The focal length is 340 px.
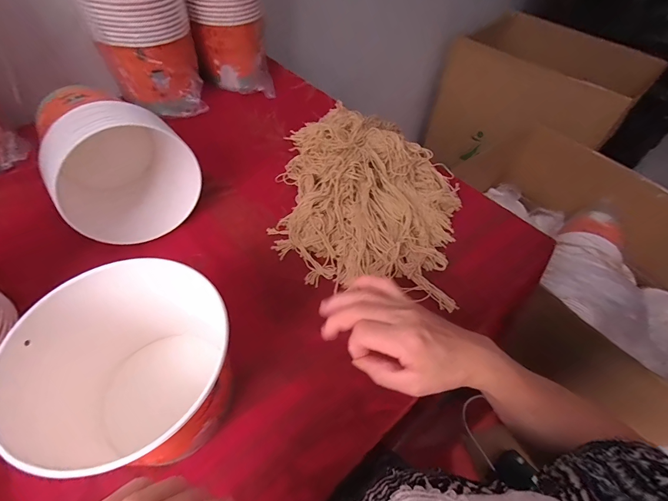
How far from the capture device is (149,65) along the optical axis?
1.958ft

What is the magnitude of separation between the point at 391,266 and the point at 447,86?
4.302ft

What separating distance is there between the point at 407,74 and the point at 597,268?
1304 mm

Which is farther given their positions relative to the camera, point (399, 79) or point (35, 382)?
point (399, 79)

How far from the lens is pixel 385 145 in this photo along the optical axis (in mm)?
529

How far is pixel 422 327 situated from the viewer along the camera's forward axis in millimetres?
286

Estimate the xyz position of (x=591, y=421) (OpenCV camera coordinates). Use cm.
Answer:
(24.8, 16.4, 32.2)

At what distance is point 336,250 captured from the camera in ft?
1.557

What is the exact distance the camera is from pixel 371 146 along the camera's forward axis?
0.527m

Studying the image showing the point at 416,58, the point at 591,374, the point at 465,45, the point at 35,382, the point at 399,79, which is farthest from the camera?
the point at 399,79

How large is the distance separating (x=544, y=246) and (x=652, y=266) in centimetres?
84.9

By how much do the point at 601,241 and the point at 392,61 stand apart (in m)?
1.277

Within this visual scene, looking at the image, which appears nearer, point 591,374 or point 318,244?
point 318,244

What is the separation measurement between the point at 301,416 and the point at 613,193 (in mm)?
1096

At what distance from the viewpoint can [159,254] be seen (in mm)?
448

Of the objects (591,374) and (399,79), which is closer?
(591,374)

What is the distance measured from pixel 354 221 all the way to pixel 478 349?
25.5 centimetres

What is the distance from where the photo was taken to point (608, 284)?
0.671 metres

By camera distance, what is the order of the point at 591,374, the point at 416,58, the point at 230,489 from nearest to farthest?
the point at 230,489 < the point at 591,374 < the point at 416,58

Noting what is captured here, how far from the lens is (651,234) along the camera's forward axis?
97.1 centimetres

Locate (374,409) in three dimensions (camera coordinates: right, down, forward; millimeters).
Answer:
(42, 167, 349)

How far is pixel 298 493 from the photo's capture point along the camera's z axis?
309 millimetres

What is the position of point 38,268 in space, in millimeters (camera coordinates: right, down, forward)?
(-365, 22, 409)
